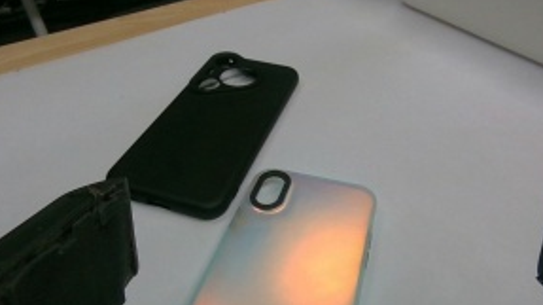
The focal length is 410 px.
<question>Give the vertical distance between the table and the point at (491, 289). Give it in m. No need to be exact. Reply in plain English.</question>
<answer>The point at (491, 289) is 0.00 m above the table.</answer>
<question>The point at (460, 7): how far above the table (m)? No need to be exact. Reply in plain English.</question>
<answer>The point at (460, 7) is 0.02 m above the table.</answer>
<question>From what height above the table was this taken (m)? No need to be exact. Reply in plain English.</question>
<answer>The lens's height over the table is 0.18 m.</answer>
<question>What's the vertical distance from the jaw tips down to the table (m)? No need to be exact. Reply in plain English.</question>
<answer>The tool tip's height over the table is 0.10 m.</answer>
